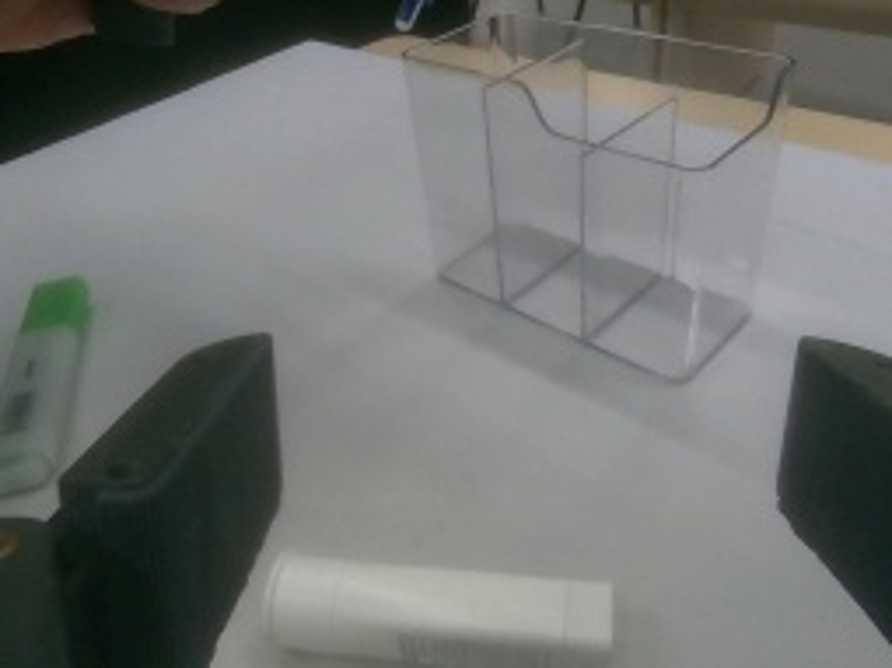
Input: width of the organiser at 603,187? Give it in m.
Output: about 0.131 meters
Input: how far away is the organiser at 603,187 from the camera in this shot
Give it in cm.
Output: about 24.6 centimeters
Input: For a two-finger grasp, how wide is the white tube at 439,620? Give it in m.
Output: about 0.023 meters
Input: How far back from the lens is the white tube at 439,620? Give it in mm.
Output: about 188 millimeters
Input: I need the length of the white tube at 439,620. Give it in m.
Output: about 0.088 meters
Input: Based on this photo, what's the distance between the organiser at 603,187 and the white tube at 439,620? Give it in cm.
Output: about 14.2 centimeters
